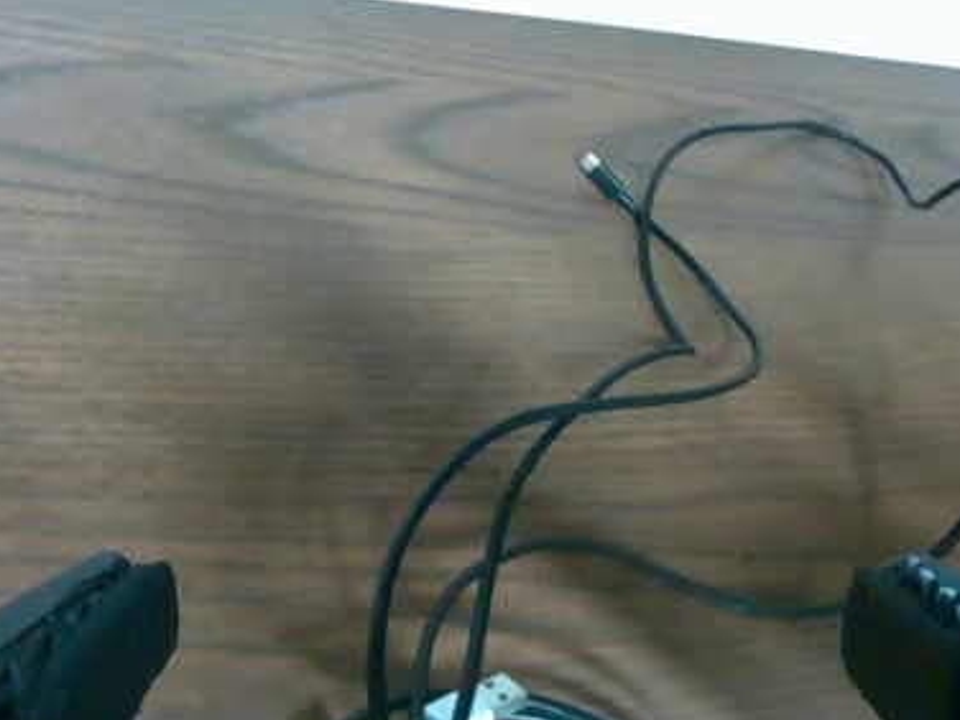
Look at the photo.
Determine how far the end effector tips are from the white plug. A rough figure will do. Tell me briefly.
Answer: Distance from the claw tips to the white plug is estimated at 21 centimetres.
